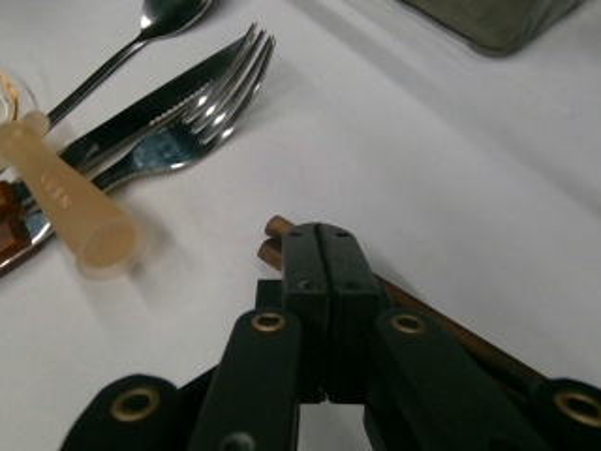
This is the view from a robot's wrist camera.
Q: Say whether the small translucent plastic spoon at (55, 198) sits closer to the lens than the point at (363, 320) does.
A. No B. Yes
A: A
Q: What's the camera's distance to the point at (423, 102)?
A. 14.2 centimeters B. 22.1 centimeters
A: A
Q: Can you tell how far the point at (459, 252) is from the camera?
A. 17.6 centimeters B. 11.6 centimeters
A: B
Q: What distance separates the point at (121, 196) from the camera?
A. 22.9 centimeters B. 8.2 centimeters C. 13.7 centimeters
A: C
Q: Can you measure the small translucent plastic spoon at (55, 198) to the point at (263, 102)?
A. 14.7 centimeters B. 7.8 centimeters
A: B
